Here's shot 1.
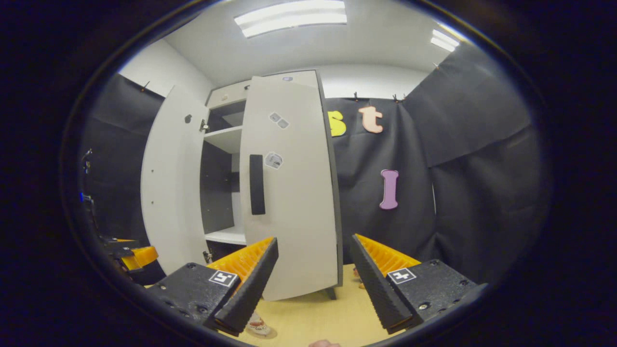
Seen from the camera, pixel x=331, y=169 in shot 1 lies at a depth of 47.5 centimetres.
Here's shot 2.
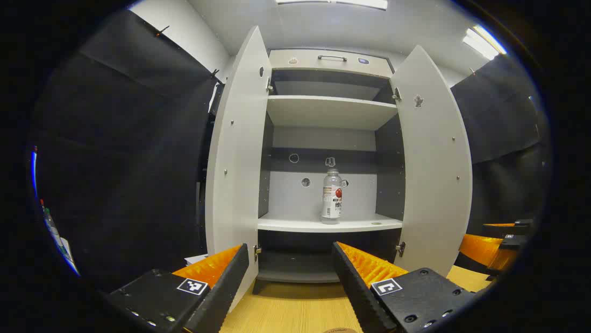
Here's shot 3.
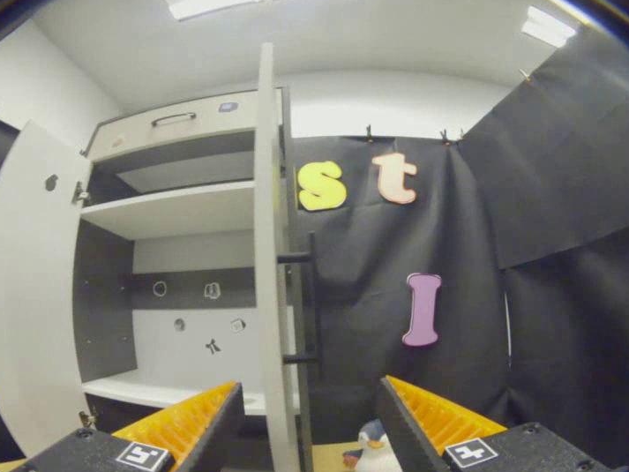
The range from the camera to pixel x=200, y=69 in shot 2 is 91.0 centimetres.
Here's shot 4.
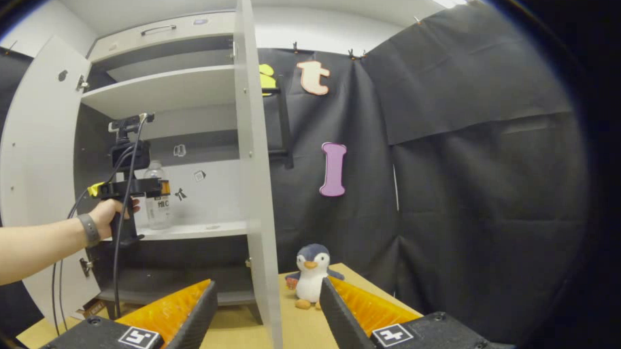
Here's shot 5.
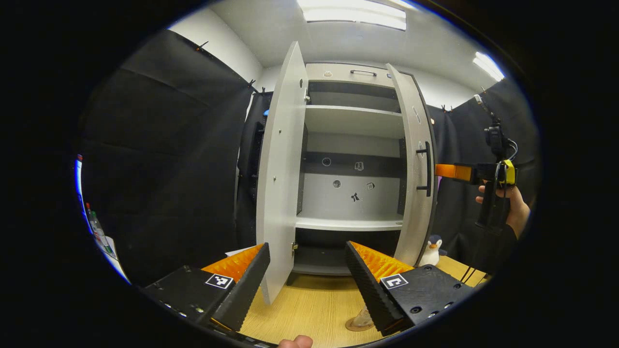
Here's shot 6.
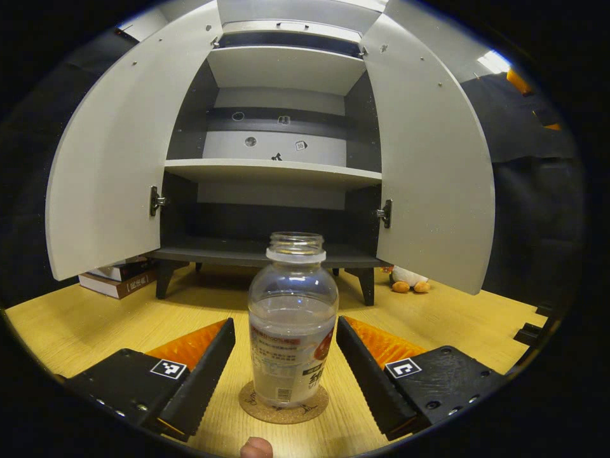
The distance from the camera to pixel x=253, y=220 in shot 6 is 61.4 centimetres.
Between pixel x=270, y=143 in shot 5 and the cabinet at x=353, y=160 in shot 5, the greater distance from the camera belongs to the cabinet at x=353, y=160 in shot 5.
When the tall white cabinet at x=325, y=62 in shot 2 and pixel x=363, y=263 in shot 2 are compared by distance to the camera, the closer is pixel x=363, y=263 in shot 2.
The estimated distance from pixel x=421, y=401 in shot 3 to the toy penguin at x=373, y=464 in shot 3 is 64.1 centimetres.
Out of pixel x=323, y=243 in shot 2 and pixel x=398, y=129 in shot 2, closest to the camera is pixel x=398, y=129 in shot 2.
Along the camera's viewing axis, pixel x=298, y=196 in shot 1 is 42.1 centimetres out.
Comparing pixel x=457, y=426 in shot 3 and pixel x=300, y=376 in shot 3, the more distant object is pixel x=300, y=376 in shot 3.
